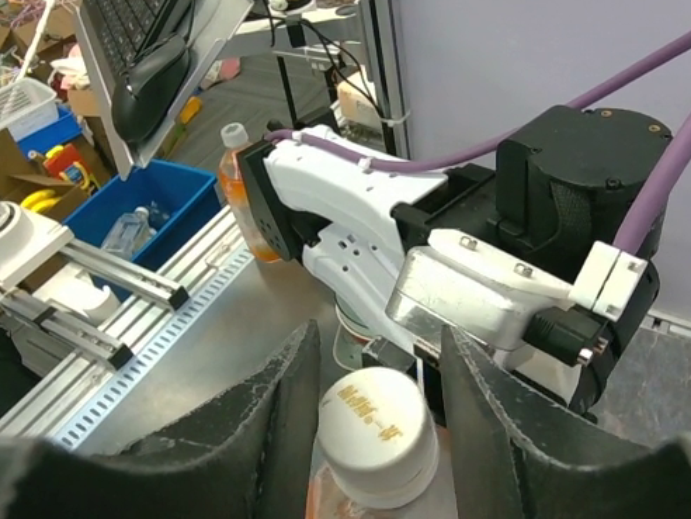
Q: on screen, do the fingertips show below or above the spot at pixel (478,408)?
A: above
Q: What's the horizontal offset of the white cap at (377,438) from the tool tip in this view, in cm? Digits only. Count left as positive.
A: +0.1
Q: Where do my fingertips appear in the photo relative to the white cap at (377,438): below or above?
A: above
